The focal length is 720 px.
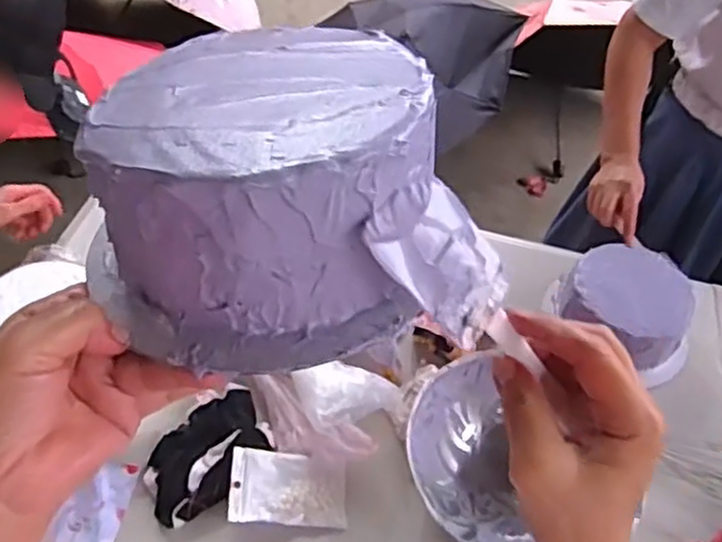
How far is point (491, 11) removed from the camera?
7.299 ft

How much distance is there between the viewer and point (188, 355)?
322 millimetres

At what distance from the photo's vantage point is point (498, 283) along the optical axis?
350 millimetres

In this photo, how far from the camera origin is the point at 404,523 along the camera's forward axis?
788 millimetres

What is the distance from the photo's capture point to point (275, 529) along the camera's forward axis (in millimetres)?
760

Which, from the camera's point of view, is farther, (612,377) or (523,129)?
(523,129)

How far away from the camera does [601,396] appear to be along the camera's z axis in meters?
0.336

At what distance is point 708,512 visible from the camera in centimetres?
84.0

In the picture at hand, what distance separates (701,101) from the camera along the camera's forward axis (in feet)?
3.970

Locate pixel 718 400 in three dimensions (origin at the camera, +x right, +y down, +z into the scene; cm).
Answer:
(45.6, 16.5, 92.0)

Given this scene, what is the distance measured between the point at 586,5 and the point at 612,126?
125.2 cm

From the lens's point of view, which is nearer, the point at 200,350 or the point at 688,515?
the point at 200,350

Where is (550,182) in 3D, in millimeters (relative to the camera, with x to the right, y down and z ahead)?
(660, -309, 2508)

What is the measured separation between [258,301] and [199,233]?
4.1 centimetres

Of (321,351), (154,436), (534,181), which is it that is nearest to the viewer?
(321,351)

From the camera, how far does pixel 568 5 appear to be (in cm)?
220.5

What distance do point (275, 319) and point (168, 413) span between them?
574mm

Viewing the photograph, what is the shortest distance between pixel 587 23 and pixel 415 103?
211.6 centimetres

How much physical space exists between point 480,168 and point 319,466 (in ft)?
6.108

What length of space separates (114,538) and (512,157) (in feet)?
7.028

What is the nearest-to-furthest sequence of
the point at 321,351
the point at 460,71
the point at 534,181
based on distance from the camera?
the point at 321,351
the point at 460,71
the point at 534,181

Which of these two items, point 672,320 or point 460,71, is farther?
point 460,71

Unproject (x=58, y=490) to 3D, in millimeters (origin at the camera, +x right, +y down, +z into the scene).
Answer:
(-133, 97, 318)
